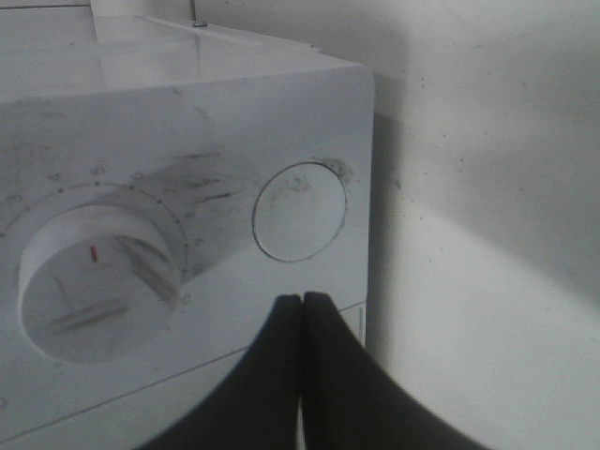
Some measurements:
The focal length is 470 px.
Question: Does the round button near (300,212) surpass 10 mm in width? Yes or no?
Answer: yes

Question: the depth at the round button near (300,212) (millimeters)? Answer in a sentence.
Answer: It's roughly 155 mm from the lens.

